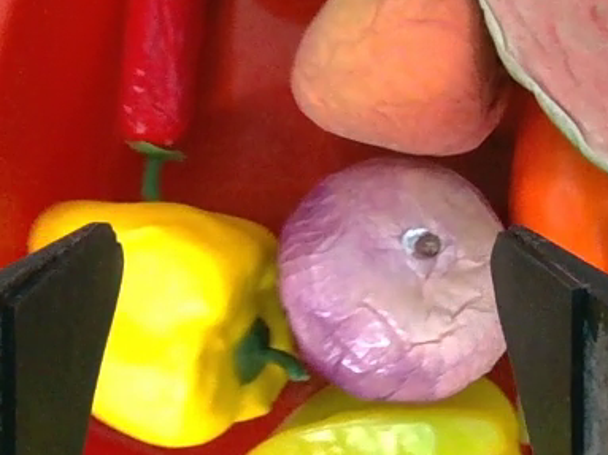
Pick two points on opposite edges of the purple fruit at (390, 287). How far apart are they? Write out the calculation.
Actual span ≈ 6.9 cm
Opposite edges: (387, 159), (394, 399)
Span in pixels = √((394 - 387)² + (399 - 159)²) = 240 px
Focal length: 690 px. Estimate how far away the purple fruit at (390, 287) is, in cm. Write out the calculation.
Depth = focal length · actual span / span in pixels = 690 · 6.9 / 240 = 19.8 cm
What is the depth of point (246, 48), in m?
0.255
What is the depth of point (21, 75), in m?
0.204
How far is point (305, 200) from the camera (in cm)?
21.3
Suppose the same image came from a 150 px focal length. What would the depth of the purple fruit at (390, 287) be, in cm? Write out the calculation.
Depth = focal length · actual span / span in pixels = 150 · 6.9 / 240 = 4.3 cm
